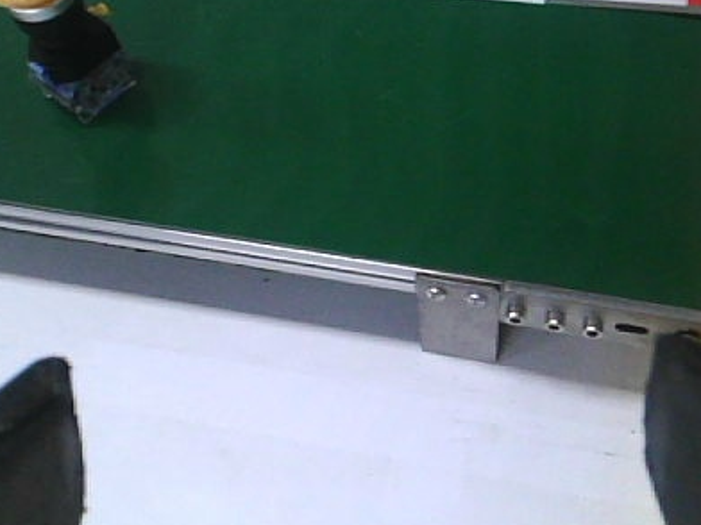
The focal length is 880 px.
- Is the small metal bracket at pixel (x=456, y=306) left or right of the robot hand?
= right
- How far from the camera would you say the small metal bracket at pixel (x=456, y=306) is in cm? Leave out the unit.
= 34.7
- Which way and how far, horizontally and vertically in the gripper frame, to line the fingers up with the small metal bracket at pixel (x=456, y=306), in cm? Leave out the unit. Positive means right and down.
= 3.6, 10.0
